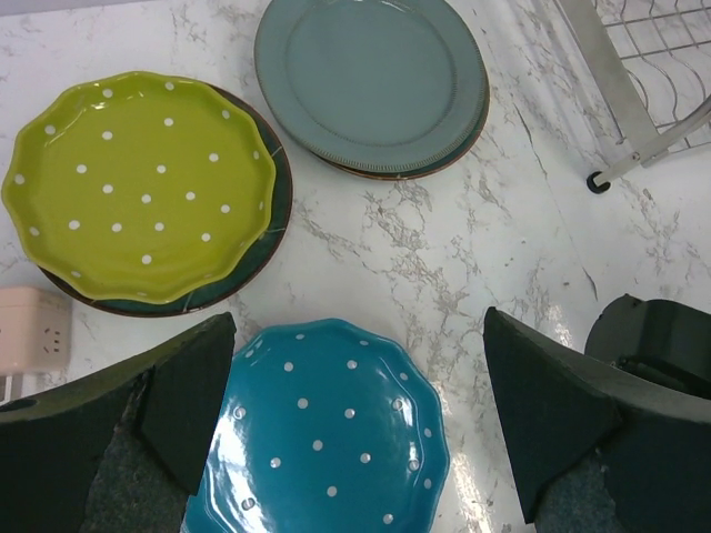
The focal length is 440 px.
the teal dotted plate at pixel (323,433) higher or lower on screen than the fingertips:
Lower
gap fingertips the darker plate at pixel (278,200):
24.1 centimeters
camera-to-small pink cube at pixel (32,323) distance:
29.3 centimeters
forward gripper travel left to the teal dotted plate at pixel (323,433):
3.2 centimeters
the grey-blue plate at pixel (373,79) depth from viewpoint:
41.8 centimeters
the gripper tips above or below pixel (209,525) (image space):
Above
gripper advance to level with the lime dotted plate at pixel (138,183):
19.7 centimeters
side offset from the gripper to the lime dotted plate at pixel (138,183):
Left 18.0 centimeters
